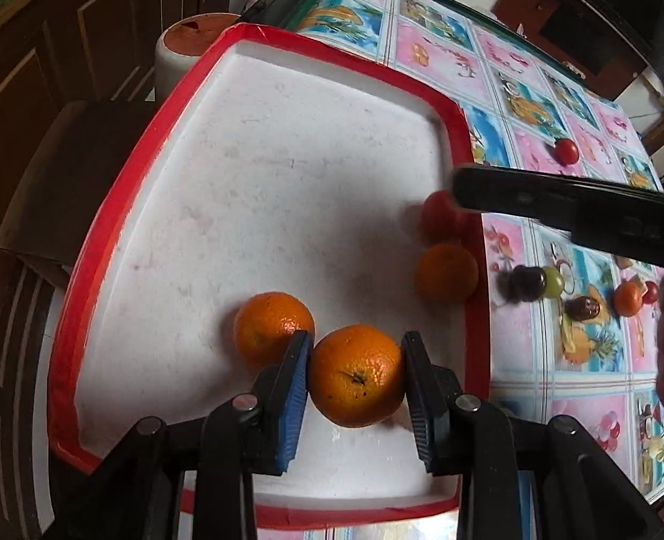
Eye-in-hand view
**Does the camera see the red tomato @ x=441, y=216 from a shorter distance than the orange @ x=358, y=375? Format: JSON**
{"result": false}

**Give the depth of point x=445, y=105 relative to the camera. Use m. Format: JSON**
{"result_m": 0.246}

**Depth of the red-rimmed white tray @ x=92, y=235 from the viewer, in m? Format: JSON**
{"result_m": 0.118}

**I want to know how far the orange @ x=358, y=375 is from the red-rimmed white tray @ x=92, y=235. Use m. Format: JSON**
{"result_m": 0.125}

